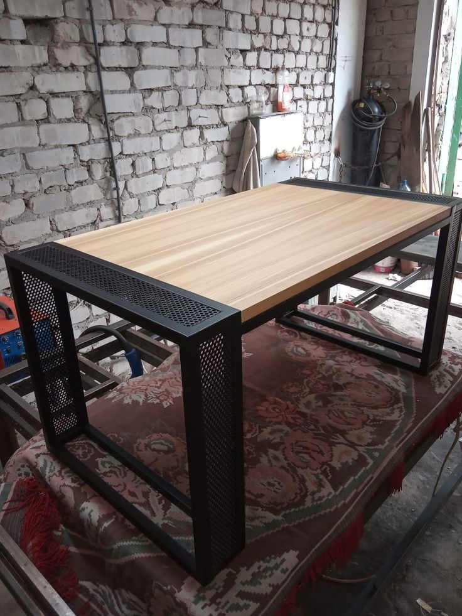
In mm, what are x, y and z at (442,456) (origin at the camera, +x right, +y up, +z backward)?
(1082, -756, -2461)

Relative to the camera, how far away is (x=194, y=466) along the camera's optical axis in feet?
2.84

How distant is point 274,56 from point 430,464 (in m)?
3.15

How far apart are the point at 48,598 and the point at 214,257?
77cm

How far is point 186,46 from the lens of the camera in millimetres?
3123

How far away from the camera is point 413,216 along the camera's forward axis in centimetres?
132

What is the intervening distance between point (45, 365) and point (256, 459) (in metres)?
0.62

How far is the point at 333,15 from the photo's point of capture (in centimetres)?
425

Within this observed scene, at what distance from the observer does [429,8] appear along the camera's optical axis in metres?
4.37

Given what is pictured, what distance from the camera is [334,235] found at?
120 centimetres

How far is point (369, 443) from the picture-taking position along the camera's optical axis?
135 cm

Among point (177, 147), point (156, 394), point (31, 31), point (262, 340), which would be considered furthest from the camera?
point (177, 147)

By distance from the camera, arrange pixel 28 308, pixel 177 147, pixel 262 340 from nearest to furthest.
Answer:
pixel 28 308 < pixel 262 340 < pixel 177 147

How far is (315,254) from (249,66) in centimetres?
303

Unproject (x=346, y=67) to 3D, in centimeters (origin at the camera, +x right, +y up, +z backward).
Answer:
(110, 230, -460)

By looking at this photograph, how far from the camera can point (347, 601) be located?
1732mm

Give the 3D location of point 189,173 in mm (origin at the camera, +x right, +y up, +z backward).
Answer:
(-291, 950, -3408)

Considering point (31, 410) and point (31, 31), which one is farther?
point (31, 31)

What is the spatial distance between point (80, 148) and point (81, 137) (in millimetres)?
59

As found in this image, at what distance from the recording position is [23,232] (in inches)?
104

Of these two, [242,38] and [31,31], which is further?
[242,38]

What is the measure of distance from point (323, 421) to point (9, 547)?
0.87 meters

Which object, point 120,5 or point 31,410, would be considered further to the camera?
point 120,5
